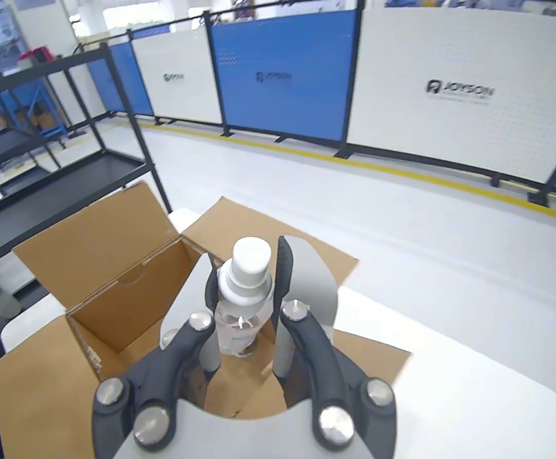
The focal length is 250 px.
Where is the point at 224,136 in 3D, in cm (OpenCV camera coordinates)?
(-68.2, -113.4, 310.2)

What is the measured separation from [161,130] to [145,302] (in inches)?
144.64

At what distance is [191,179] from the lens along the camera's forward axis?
7.667ft

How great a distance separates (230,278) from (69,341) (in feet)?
1.164

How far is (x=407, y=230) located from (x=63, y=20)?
4370 millimetres

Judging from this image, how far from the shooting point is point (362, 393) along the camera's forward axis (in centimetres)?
6.5

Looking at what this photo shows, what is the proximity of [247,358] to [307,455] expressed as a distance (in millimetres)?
424

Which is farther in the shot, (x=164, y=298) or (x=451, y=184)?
(x=451, y=184)

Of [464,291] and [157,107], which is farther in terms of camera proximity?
[157,107]

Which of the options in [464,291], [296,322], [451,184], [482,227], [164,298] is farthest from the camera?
[451,184]

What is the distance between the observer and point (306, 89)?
2.379 meters

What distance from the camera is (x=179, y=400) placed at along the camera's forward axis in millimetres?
59

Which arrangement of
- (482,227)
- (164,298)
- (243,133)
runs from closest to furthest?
(164,298)
(482,227)
(243,133)

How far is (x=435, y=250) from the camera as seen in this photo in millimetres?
1532

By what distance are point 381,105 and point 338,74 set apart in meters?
0.450

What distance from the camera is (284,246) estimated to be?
11.5 cm

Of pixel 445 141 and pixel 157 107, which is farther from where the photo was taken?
pixel 157 107

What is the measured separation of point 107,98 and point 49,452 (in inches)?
178.20

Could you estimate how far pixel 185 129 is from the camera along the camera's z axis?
134.89 inches

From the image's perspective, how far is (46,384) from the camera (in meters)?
0.256

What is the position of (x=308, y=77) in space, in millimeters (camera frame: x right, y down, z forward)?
(269, -1364, 2301)

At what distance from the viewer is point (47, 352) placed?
28.8 cm

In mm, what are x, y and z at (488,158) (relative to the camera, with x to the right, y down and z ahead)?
(1621, -538, 1967)
